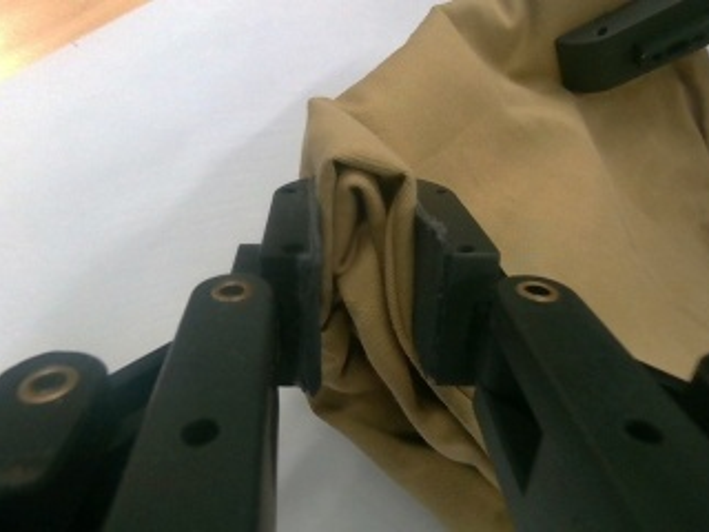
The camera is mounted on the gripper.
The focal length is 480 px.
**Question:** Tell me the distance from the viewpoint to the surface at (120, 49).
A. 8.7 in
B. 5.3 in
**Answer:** A

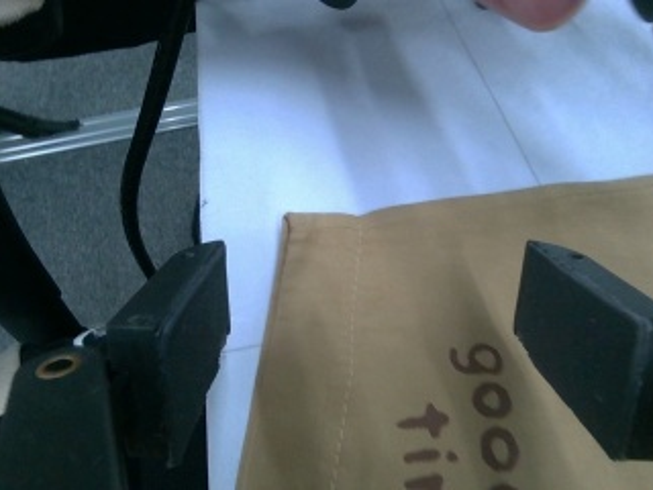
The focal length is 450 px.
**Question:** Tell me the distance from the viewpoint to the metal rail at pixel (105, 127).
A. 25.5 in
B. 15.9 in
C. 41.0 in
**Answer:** C

